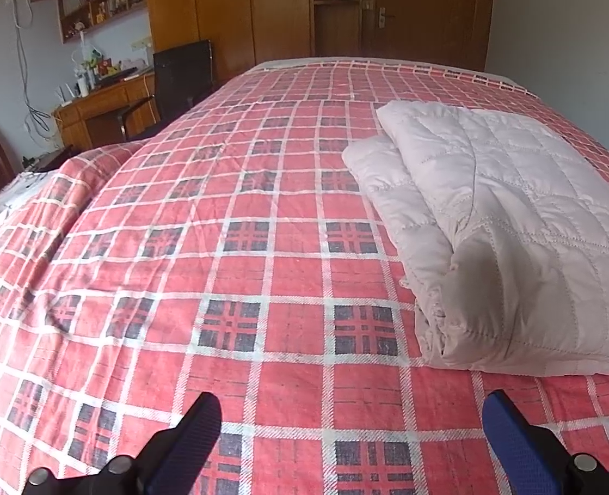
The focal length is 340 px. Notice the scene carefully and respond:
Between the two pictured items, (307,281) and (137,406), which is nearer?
(137,406)

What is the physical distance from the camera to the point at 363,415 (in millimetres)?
168

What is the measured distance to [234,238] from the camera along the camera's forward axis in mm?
312

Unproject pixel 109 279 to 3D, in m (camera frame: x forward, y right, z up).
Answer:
(0.292, -0.196, -0.024)

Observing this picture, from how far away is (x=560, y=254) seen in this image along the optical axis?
0.452ft

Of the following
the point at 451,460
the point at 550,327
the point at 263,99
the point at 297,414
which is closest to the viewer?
the point at 550,327

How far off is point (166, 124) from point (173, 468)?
2246mm

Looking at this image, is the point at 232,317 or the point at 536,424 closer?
the point at 536,424

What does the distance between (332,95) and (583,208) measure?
23.54 inches

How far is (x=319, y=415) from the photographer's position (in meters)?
0.172

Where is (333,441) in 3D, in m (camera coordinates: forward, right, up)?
(0.159, 0.013, -0.104)

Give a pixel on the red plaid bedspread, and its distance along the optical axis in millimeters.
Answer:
(298, 309), 238 millimeters

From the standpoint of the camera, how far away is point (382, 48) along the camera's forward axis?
236.3 cm

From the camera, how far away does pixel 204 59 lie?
188.9 centimetres

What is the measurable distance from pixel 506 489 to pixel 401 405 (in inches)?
3.22

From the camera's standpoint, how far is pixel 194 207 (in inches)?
14.53

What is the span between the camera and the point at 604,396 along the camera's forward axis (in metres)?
0.138

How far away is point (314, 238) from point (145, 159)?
0.385 m
